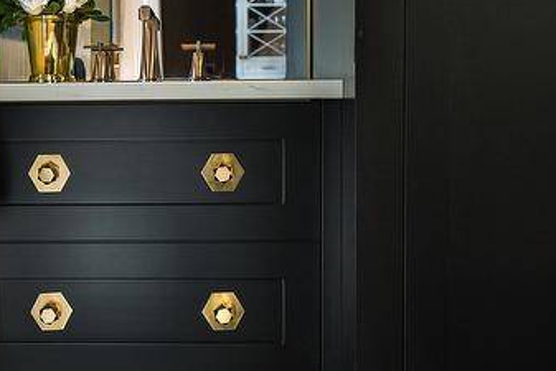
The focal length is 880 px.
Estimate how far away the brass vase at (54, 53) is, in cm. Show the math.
Edge pixels: (51, 14), (51, 83)
True span ≈ 15.6 cm
Span in pixels = 83 - 14 = 69 px
Depth = focal length · true span / span in pixels = 880 · 15.6 / 69 = 199.0 cm
